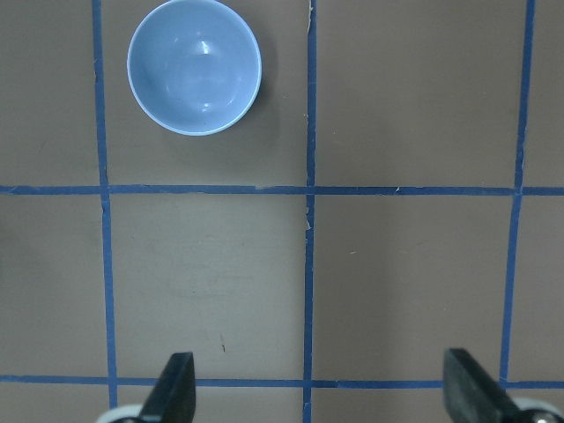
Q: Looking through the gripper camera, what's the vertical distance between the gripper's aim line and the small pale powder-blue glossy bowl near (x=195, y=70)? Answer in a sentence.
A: In the wrist camera image, the vertical offset of the small pale powder-blue glossy bowl from the gripper's pointing line is 0.183 metres up.
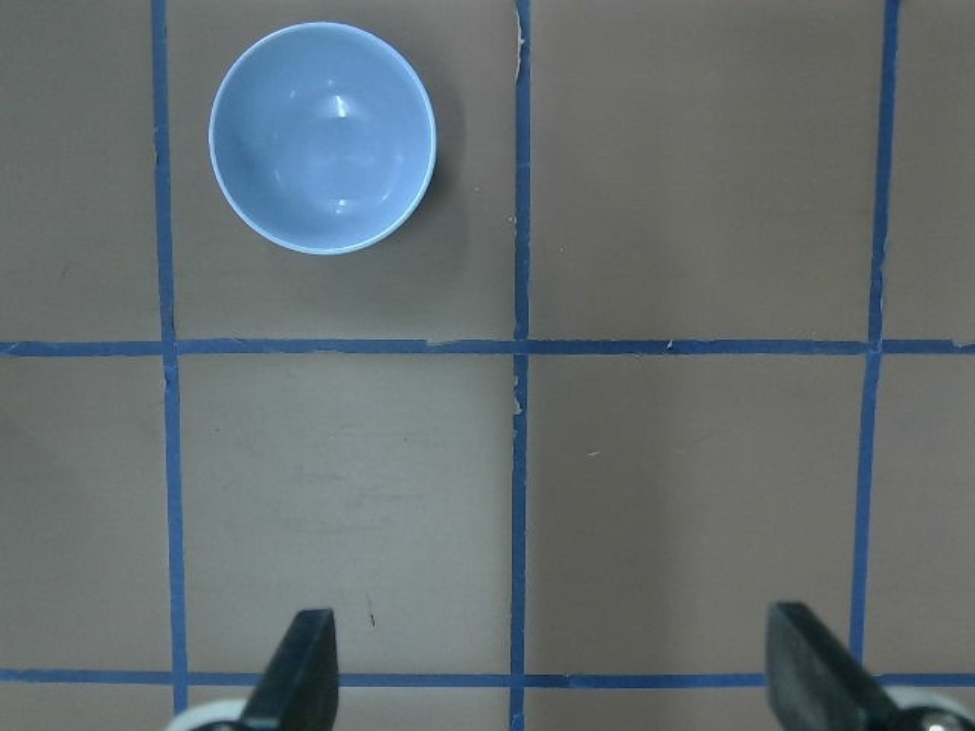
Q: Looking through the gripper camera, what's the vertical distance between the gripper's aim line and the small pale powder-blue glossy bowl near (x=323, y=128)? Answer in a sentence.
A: In the wrist camera image, the vertical offset of the small pale powder-blue glossy bowl from the gripper's pointing line is 0.179 metres up.
